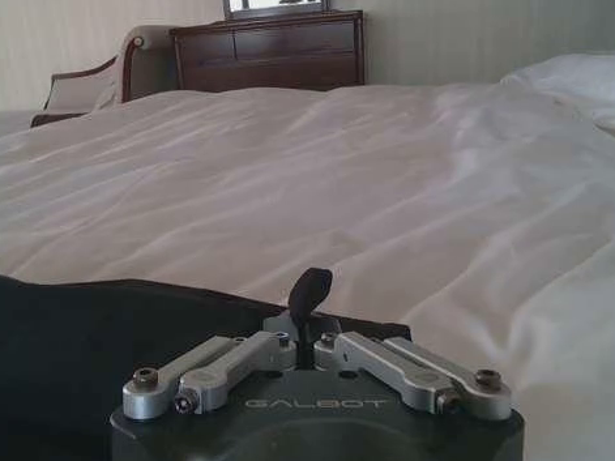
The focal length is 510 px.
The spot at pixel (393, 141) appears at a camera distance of 752 millimetres.
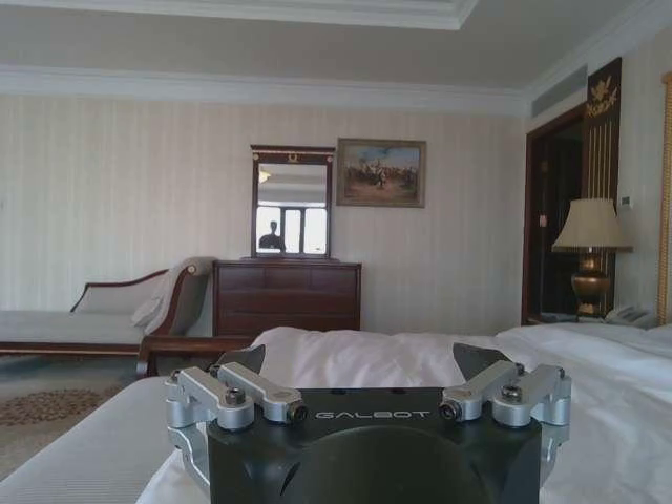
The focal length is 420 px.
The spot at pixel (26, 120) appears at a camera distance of 3579 millimetres.
